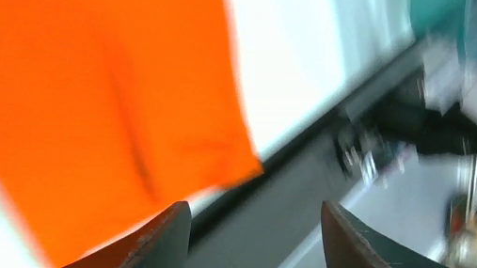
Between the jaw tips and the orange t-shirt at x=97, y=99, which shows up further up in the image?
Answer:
The orange t-shirt at x=97, y=99 is further up in the image.
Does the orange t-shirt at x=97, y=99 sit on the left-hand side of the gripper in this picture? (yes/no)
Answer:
yes
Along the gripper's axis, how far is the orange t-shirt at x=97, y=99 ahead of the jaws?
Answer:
The approach depth from the fingertips to the orange t-shirt at x=97, y=99 is about 4.1 inches.
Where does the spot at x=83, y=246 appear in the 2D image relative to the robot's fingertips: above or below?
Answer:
In the 2D image, the spot at x=83, y=246 is below the robot's fingertips.
